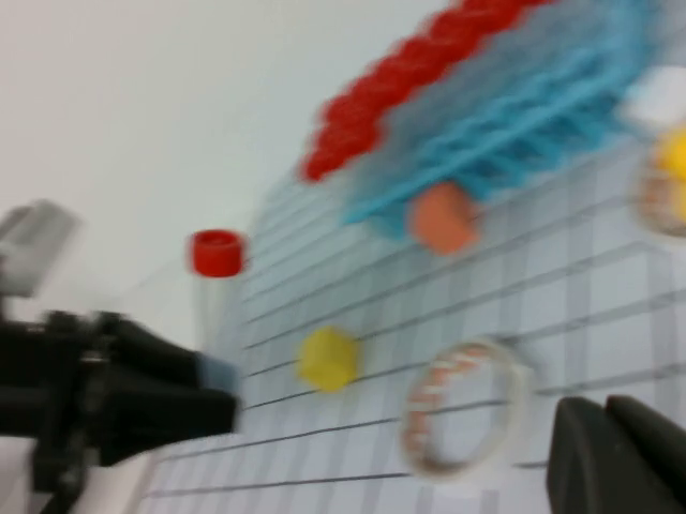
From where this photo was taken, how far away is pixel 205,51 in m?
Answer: I'd say 0.783 meters.
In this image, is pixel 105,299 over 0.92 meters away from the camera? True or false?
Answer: true
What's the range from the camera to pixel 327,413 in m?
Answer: 0.480 meters from the camera.
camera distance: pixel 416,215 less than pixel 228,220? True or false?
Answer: true
